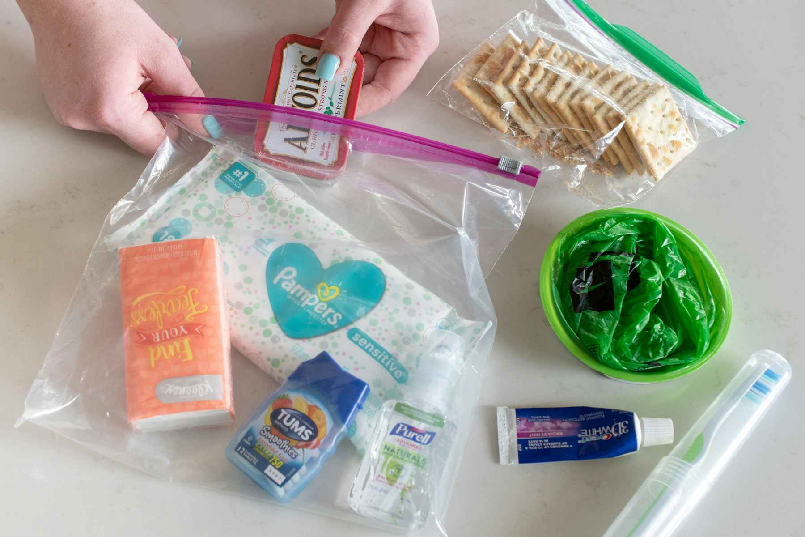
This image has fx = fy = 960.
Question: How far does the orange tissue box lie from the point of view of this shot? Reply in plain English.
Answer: 535 millimetres or so.

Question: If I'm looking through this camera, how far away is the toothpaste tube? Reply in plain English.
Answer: The toothpaste tube sits about 568 millimetres away.

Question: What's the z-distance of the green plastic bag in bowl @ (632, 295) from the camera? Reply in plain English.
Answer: 574 millimetres.

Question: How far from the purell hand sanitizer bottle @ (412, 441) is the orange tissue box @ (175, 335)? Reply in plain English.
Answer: They're about 144 millimetres apart.

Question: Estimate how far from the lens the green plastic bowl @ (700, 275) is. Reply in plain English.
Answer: 593 millimetres.

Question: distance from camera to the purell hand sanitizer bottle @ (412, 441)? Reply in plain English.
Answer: Roughly 533 millimetres from the viewpoint.

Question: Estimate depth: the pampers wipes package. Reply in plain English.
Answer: It's about 579 millimetres away.

